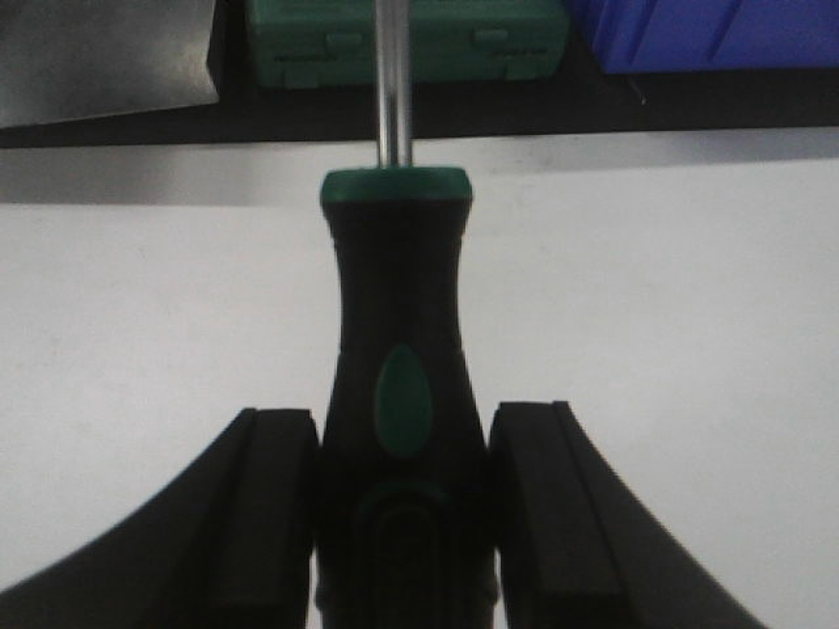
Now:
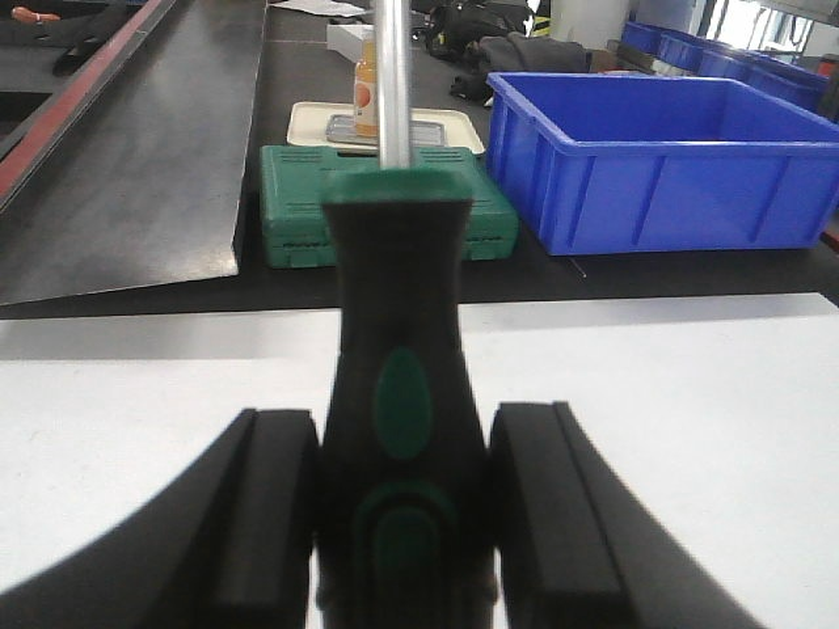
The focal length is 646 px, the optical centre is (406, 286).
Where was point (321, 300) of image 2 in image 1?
[323, 131]
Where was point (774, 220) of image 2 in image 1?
out of view
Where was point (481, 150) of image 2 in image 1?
out of view
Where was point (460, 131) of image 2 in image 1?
out of view
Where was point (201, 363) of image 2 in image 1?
[184, 210]
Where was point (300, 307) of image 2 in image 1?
[300, 138]
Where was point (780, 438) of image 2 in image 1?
out of view
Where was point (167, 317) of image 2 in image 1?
[142, 149]
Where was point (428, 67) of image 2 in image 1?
out of view
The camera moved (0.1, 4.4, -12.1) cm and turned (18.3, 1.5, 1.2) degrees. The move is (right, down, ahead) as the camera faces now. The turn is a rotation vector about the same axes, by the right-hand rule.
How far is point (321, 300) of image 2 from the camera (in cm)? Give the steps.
In image 1: (323, 131)
Lens distortion: small
Corrected for the turn = (323, 131) rotated by (-18.3, -1.5, -1.2) degrees = (307, 342)
Disparity in y = 342 - 300 = 42 px
Pixels from centre = 342 - 286 = 56 px
Depth = (focal length * move down - pixels from centre * move ahead) / disparity = (646 * 4.4 - 56 * (-12.1)) / 42 = (2842.4 - (-677.6)) / 42 = 3520 / 42 = 83.8 cm
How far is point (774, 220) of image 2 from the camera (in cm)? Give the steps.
In image 1: out of view, so can't triangulate
Estimated depth ≈ 95.5 cm
